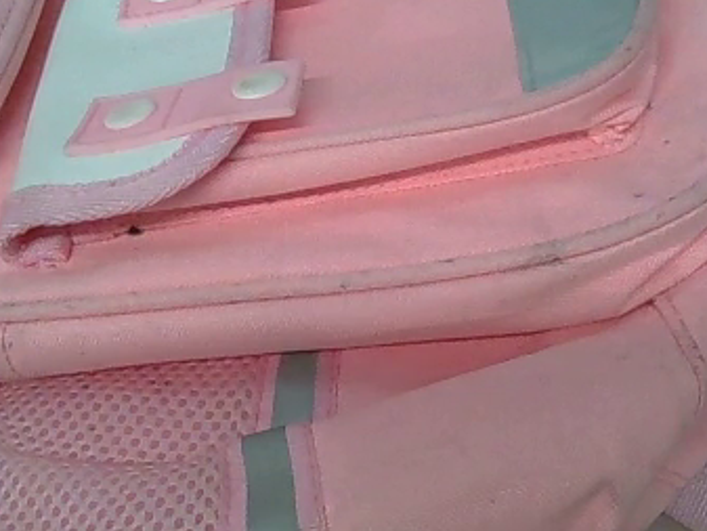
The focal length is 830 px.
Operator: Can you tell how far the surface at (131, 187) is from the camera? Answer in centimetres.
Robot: 18.9
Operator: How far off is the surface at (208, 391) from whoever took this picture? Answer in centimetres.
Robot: 18.6
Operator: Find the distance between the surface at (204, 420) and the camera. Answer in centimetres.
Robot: 18.1
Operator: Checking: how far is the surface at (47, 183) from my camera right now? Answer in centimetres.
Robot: 19.7
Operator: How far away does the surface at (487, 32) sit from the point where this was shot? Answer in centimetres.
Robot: 20.8
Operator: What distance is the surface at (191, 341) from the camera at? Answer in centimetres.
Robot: 18.3
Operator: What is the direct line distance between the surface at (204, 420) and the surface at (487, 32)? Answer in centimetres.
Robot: 11.6
